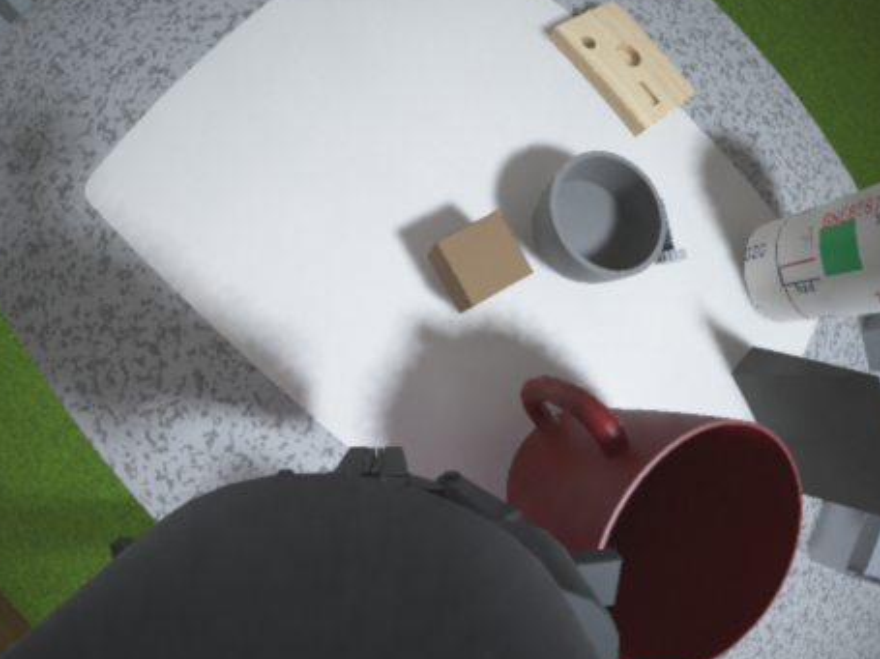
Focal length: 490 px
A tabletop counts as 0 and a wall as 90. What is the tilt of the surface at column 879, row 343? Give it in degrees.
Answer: 90
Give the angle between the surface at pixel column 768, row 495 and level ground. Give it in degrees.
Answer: 89
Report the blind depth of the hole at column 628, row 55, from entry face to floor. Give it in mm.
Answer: 8
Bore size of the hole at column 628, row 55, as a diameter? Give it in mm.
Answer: 18
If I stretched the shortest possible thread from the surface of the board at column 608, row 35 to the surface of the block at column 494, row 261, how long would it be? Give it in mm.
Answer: 118
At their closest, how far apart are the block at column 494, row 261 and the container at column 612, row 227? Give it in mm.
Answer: 17
